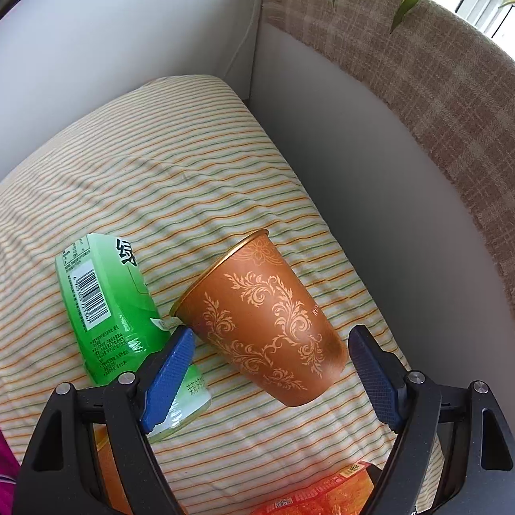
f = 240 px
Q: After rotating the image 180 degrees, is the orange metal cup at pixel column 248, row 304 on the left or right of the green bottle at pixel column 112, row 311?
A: left
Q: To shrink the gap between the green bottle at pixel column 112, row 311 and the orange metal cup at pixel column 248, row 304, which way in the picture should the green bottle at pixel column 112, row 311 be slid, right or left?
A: right
